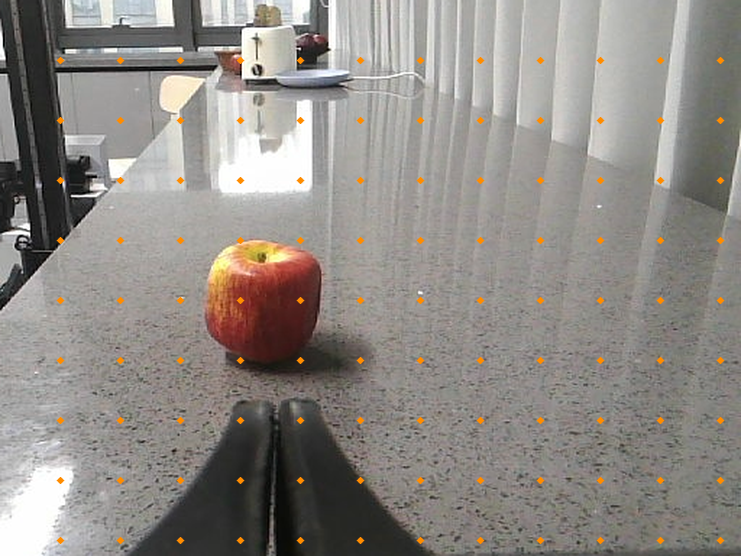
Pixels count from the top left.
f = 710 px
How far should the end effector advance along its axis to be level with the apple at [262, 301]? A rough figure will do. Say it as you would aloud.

eleven inches

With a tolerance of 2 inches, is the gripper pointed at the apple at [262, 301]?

no

